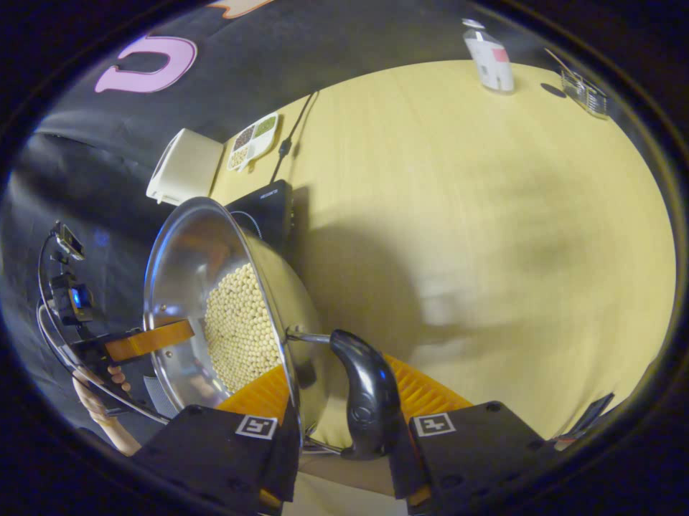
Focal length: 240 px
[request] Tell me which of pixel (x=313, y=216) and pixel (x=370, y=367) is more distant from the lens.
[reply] pixel (x=313, y=216)
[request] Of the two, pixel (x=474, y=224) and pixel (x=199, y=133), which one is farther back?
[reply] pixel (x=199, y=133)
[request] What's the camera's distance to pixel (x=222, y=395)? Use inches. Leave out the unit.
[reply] 8.4
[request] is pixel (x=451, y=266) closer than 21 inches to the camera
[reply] Yes
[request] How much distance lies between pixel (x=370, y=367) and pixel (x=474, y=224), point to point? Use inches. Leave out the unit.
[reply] 8.4
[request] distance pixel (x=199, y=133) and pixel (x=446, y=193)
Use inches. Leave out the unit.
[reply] 26.3
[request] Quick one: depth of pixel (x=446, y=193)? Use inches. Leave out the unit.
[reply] 9.7
